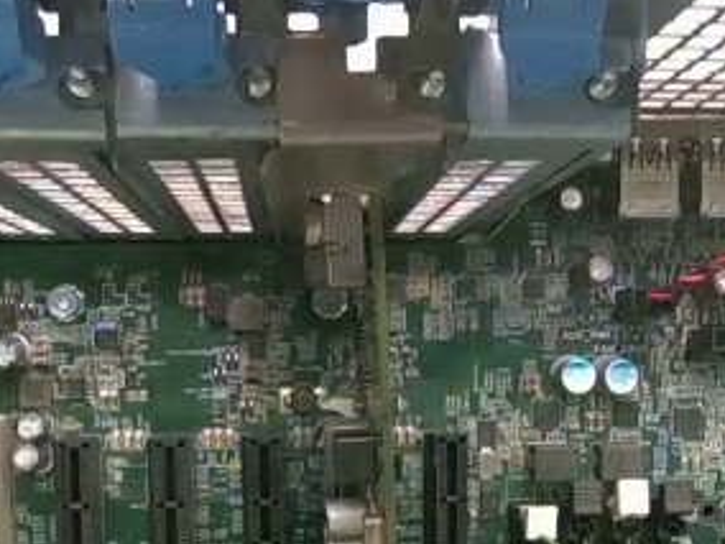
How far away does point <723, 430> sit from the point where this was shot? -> ~0.230 m.
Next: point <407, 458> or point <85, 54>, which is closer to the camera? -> Point <85, 54>.
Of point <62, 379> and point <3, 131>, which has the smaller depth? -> Point <3, 131>.
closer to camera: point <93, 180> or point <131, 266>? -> Point <93, 180>.
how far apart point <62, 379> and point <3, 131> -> ~0.114 m.
